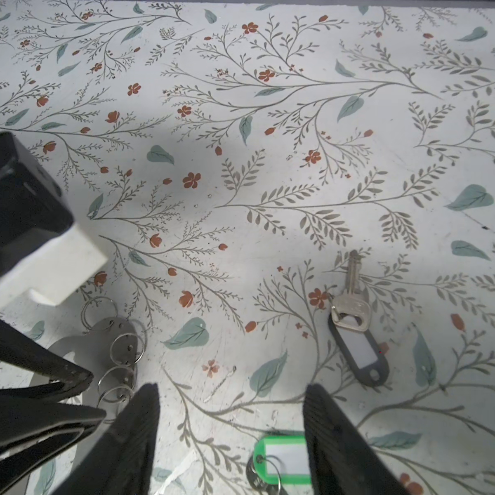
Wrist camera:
Would the hand remain short of the black tag at pixel (360, 347) following a 50 mm forward move along its axis?
yes
gap between jaw tips and the green tag at pixel (286, 456)? Use mm. Roughly is fine.
103 mm
Left/right offset of the black tag at pixel (360, 347) with respect to the end effector? Use mm. Roughly is fine.
84 mm right
